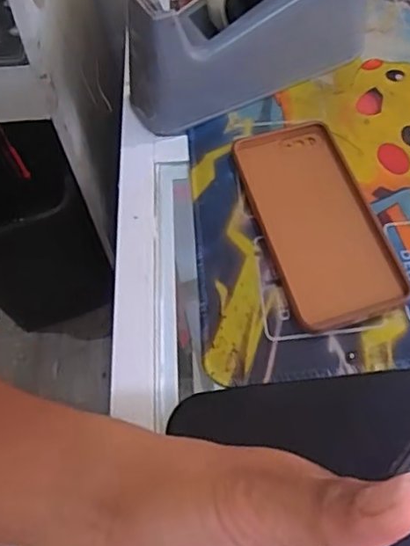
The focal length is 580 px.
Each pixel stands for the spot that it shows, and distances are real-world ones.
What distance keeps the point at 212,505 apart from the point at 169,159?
0.276m

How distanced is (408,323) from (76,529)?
217mm

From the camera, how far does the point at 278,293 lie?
382mm

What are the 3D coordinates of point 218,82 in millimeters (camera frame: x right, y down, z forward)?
(10, -142, 421)

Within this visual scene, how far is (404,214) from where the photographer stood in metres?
0.401

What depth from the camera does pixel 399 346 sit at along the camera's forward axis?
14.18 inches

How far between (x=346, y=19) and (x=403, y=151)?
0.110 m

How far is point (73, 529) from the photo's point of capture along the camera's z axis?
272 mm

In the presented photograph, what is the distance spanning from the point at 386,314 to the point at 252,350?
8.8 centimetres

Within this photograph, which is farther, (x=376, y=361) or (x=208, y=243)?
(x=208, y=243)

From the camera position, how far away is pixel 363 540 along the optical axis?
18.2 cm

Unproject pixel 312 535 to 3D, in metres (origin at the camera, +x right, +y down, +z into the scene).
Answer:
(0.034, 0.080, 0.192)

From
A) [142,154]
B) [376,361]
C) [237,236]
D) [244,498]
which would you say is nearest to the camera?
[244,498]

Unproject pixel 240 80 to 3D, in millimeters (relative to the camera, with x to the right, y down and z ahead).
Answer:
(27, -146, 425)

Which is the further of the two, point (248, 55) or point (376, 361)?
point (248, 55)

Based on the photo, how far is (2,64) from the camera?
0.880 m

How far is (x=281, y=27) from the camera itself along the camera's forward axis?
1.328 ft

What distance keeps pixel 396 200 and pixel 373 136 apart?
5.7 cm

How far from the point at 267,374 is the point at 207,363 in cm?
3.7

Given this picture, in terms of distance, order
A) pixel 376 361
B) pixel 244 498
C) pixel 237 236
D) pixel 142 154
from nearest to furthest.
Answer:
pixel 244 498 < pixel 376 361 < pixel 237 236 < pixel 142 154

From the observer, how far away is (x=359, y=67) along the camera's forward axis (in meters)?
0.458

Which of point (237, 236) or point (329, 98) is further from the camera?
point (329, 98)

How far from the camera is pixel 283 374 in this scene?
0.360 metres
